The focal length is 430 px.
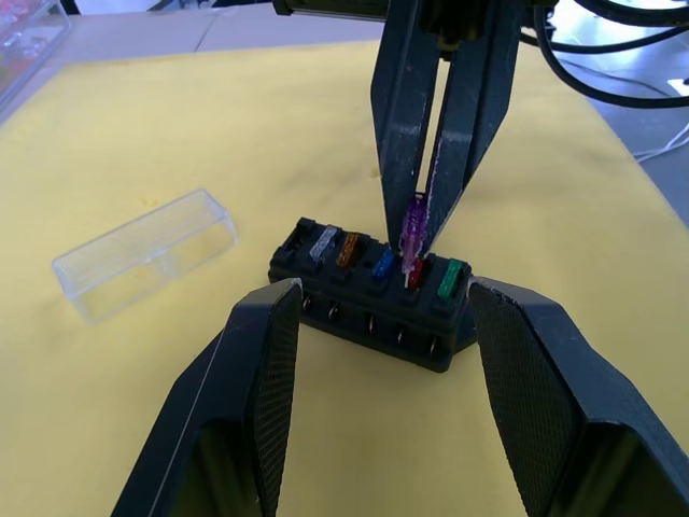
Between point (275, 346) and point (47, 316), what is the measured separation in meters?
0.21

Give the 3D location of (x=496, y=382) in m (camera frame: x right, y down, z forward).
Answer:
(0.031, 0.025, 0.085)

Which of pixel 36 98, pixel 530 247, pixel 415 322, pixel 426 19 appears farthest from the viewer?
pixel 36 98

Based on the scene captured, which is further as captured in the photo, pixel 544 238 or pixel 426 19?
pixel 544 238

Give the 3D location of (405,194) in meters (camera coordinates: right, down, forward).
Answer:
(0.015, -0.015, 0.099)

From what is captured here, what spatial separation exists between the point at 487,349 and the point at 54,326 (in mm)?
217

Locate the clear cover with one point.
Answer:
(144, 254)

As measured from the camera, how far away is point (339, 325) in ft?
0.63

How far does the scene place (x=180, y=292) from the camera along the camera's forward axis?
0.22m

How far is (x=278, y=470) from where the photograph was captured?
7.0cm

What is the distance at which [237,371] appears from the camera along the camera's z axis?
6.3cm

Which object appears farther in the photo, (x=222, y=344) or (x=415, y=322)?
(x=415, y=322)

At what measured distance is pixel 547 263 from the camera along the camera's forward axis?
0.720 ft

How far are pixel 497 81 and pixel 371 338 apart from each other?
0.12 meters

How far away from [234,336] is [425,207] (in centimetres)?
5.2

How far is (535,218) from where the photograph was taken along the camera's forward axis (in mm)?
244

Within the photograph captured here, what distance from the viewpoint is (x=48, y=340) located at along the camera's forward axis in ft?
0.68

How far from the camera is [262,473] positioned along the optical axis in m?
0.06
